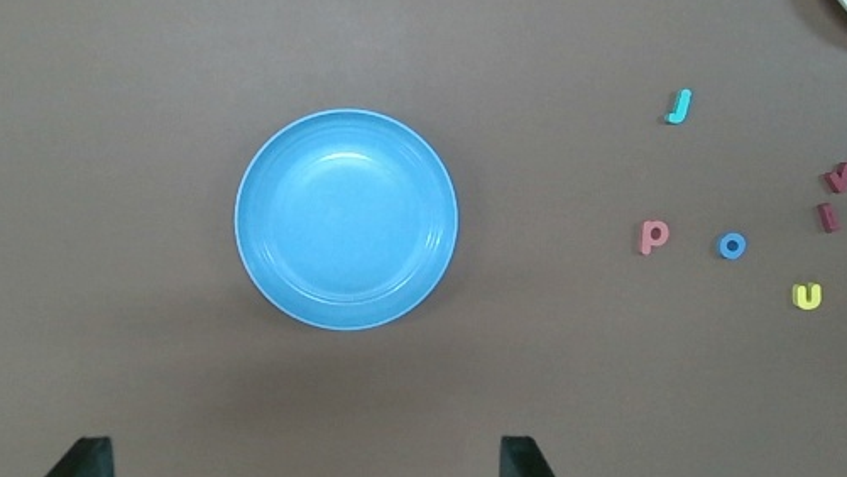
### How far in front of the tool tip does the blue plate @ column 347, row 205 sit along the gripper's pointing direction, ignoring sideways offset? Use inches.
17.2

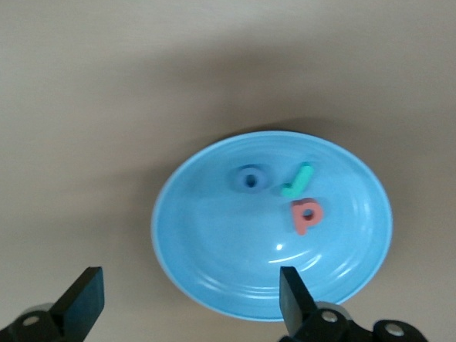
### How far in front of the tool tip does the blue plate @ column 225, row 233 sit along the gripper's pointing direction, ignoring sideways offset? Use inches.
4.2

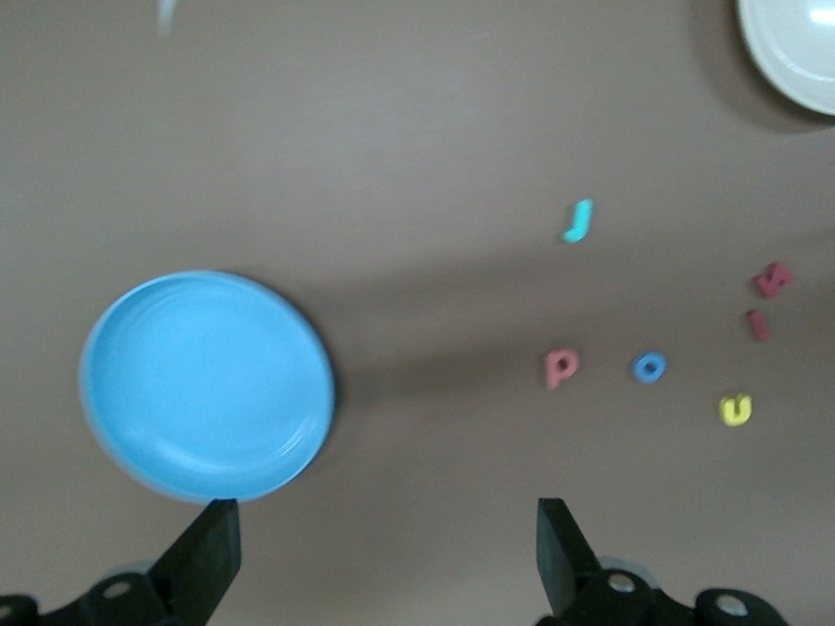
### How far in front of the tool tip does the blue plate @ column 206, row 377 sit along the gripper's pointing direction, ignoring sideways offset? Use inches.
10.0

